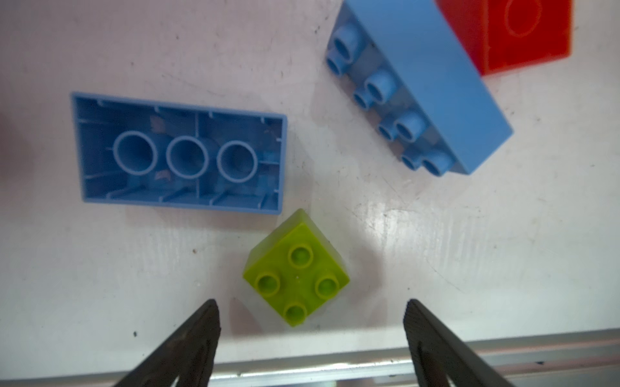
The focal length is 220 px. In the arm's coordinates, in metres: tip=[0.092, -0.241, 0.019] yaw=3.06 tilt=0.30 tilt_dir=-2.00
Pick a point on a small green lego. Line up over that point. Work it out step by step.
Small green lego: pixel (297, 268)
Spot straight below the gripper: (306, 291)
Offset right in the image ≈ -0.005 m
Offset up in the image ≈ 0.025 m
Image right, in the arm's axes = (cos(yaw), sin(yaw)) = (cos(3.06), sin(3.06)) = (-0.997, 0.082)
Image up, in the arm's axes = (-sin(yaw), cos(yaw)) = (-0.082, -0.997)
Move = offset right * image right + offset up * image up = -0.005 * (-0.997, 0.082) + 0.025 * (-0.082, -0.997) = (0.003, -0.025) m
New position = tip + move = (0.092, -0.241) + (0.003, -0.025) = (0.095, -0.266) m
Distance to move = sqrt(0.003^2 + (-0.025)^2) = 0.025 m
Lined up already (within 0.02 m)? 0.025 >= 0.02, so no
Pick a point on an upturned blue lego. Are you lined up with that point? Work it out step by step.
Upturned blue lego: pixel (180, 154)
Spot straight below the gripper: (306, 291)
Offset right in the image ≈ -0.044 m
Offset up in the image ≈ 0.065 m
Image right, in the arm's axes = (cos(yaw), sin(yaw)) = (cos(3.06), sin(3.06)) = (-0.997, 0.082)
Image up, in the arm's axes = (-sin(yaw), cos(yaw)) = (-0.082, -0.997)
Move = offset right * image right + offset up * image up = -0.044 * (-0.997, 0.082) + 0.065 * (-0.082, -0.997) = (0.039, -0.068) m
New position = tip + move = (0.092, -0.241) + (0.039, -0.068) = (0.131, -0.309) m
Distance to move = sqrt(0.039^2 + (-0.068)^2) = 0.078 m
Lined up (within 0.02 m)? 0.078 >= 0.02, so no
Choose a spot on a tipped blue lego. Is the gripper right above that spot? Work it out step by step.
Tipped blue lego: pixel (426, 84)
Spot straight below the gripper: (306, 291)
Offset right in the image ≈ 0.033 m
Offset up in the image ≈ 0.084 m
Image right, in the arm's axes = (cos(yaw), sin(yaw)) = (cos(3.06), sin(3.06)) = (-0.997, 0.082)
Image up, in the arm's axes = (-sin(yaw), cos(yaw)) = (-0.082, -0.997)
Move = offset right * image right + offset up * image up = 0.033 * (-0.997, 0.082) + 0.084 * (-0.082, -0.997) = (-0.040, -0.081) m
New position = tip + move = (0.092, -0.241) + (-0.040, -0.081) = (0.052, -0.322) m
Distance to move = sqrt((-0.040)^2 + (-0.081)^2) = 0.090 m
Lined up (within 0.02 m)? 0.090 >= 0.02, so no
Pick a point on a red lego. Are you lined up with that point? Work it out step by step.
Red lego: pixel (523, 34)
Spot straight below the gripper: (306, 291)
Offset right in the image ≈ 0.074 m
Offset up in the image ≈ 0.102 m
Image right, in the arm's axes = (cos(yaw), sin(yaw)) = (cos(3.06), sin(3.06)) = (-0.997, 0.082)
Image up, in the arm's axes = (-sin(yaw), cos(yaw)) = (-0.082, -0.997)
Move = offset right * image right + offset up * image up = 0.074 * (-0.997, 0.082) + 0.102 * (-0.082, -0.997) = (-0.082, -0.096) m
New position = tip + move = (0.092, -0.241) + (-0.082, -0.096) = (0.010, -0.337) m
Distance to move = sqrt((-0.082)^2 + (-0.096)^2) = 0.126 m
Lined up (within 0.02 m)? 0.126 >= 0.02, so no
